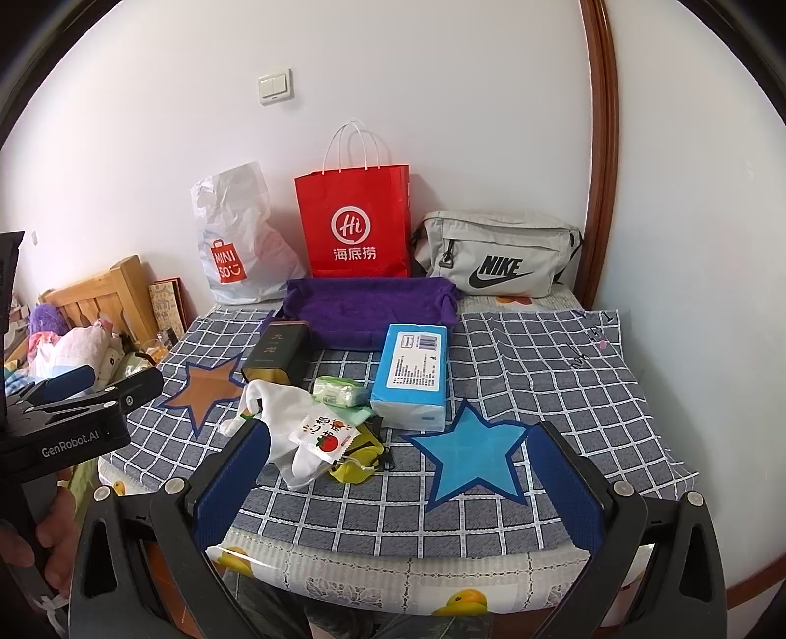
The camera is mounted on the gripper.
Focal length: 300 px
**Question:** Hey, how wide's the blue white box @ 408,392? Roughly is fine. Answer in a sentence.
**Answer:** That'd be about 9 centimetres.

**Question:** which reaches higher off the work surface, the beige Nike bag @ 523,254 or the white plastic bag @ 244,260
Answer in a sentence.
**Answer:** The white plastic bag is taller.

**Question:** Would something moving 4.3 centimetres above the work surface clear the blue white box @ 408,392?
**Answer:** No

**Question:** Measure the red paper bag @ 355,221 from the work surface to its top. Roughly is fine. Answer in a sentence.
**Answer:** It stands 26 centimetres high.

